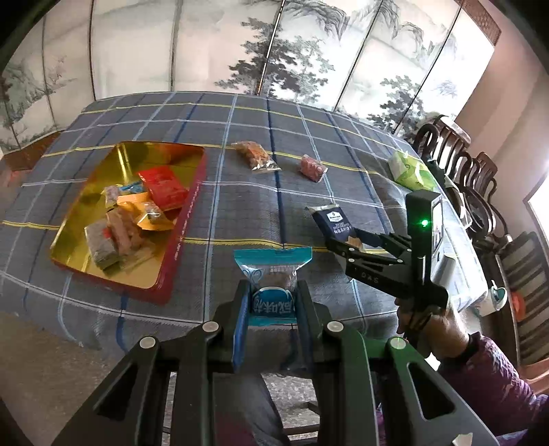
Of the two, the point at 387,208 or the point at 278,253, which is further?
the point at 387,208

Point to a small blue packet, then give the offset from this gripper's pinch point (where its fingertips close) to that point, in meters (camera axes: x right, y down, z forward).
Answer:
(273,274), offset (0.000, -0.010, -0.008)

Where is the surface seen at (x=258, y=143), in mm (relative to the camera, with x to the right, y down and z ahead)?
(-32, -195, 430)

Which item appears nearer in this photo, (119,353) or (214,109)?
(119,353)

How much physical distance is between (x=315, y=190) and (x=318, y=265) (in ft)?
0.501

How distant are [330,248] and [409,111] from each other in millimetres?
1459

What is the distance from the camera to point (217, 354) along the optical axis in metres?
0.068

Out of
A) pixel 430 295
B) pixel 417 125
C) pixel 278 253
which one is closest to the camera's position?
pixel 278 253

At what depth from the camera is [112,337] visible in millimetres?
171

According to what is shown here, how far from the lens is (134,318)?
19.3 cm

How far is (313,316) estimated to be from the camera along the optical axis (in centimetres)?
9.2

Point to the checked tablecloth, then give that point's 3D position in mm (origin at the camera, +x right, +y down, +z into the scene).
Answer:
(240, 192), at (-54, -66, 336)

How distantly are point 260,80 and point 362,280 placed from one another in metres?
1.112

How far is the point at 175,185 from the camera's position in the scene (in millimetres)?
291

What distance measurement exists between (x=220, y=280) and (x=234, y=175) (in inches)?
7.47

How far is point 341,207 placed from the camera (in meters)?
0.375

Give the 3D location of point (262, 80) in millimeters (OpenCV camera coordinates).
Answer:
(-60, -804, 906)

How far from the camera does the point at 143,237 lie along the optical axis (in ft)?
0.789

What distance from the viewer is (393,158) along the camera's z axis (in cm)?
50.9

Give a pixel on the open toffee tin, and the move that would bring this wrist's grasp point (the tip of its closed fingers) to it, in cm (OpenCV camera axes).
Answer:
[178, 236], offset (-11.1, -3.0, 10.1)
